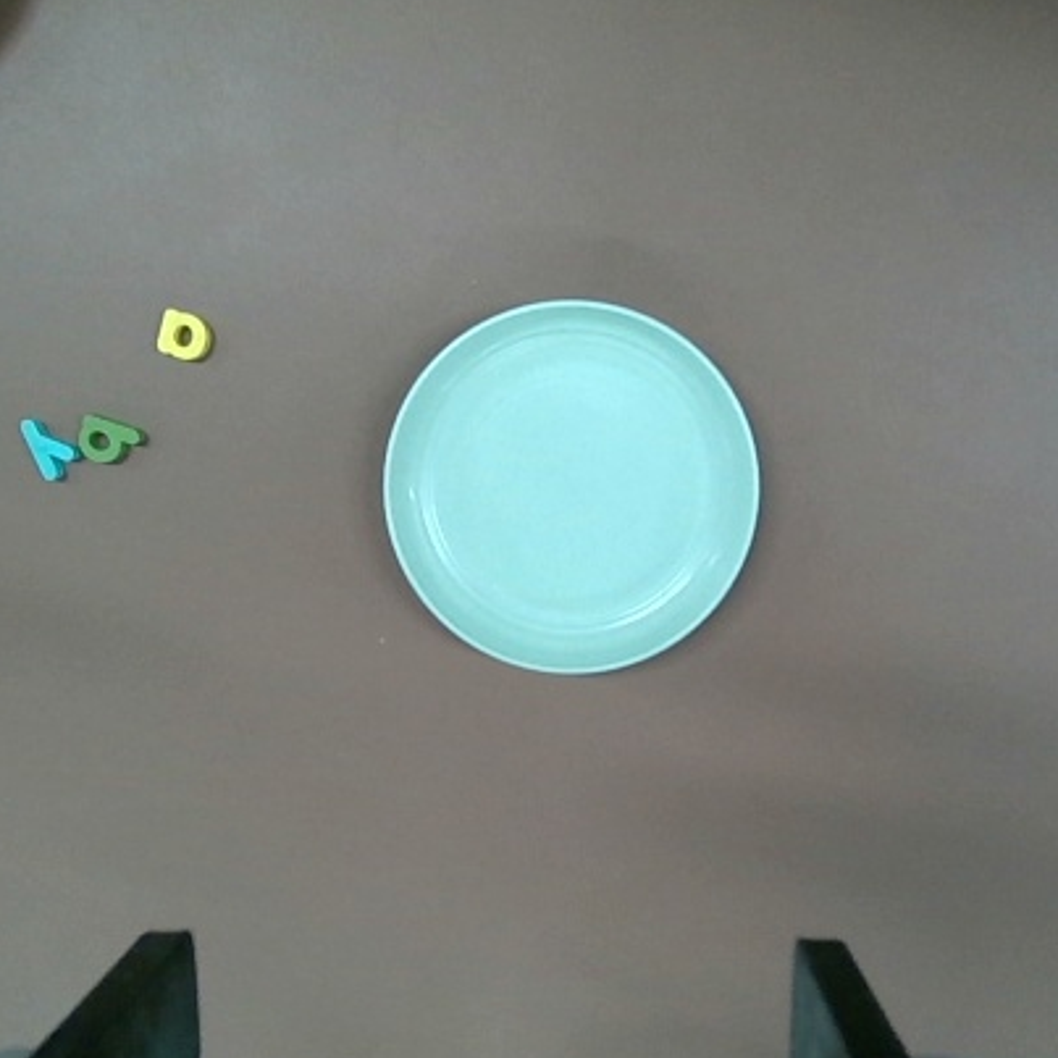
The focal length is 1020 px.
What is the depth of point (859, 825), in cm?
60.1
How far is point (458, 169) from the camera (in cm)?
53.0
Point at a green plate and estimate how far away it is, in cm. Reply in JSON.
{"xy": [571, 484], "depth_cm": 55.8}
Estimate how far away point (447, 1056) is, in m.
0.65
